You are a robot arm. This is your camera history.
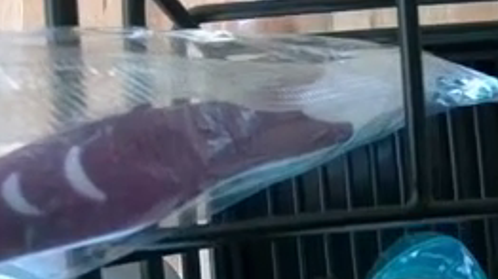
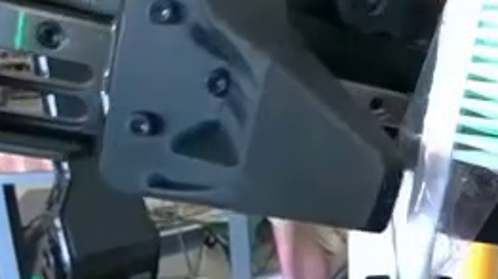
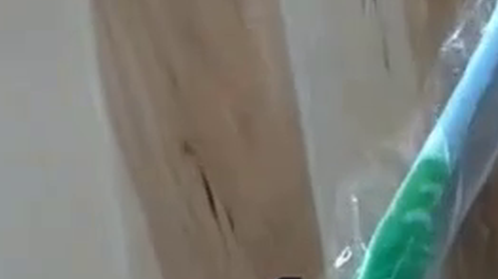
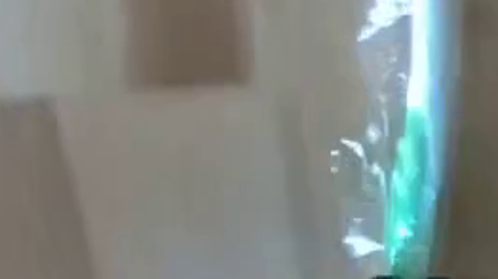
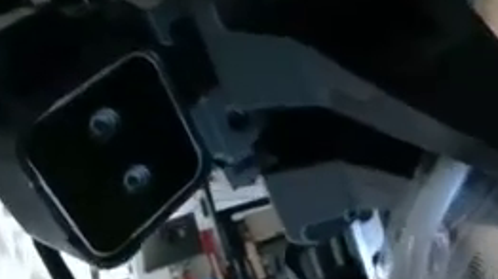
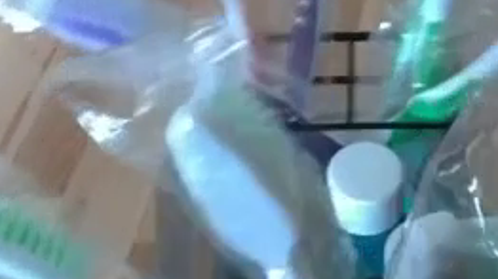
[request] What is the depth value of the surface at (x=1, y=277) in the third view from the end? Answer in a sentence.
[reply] The distance between the lens and the surface at (x=1, y=277) in the third view from the end is 11.8cm.
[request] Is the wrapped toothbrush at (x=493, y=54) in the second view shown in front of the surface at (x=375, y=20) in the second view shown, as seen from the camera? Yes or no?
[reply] yes
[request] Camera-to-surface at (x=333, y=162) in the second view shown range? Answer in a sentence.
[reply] The depth of the surface at (x=333, y=162) in the second view shown is 10.2cm.
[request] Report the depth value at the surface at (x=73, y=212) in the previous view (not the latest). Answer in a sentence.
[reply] The camera sees the surface at (x=73, y=212) in the previous view (not the latest) at a depth of 15.7cm.
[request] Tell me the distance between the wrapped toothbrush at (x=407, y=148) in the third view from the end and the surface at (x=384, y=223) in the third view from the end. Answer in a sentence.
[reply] The distance separating the wrapped toothbrush at (x=407, y=148) in the third view from the end and the surface at (x=384, y=223) in the third view from the end is roughly 1.4cm.
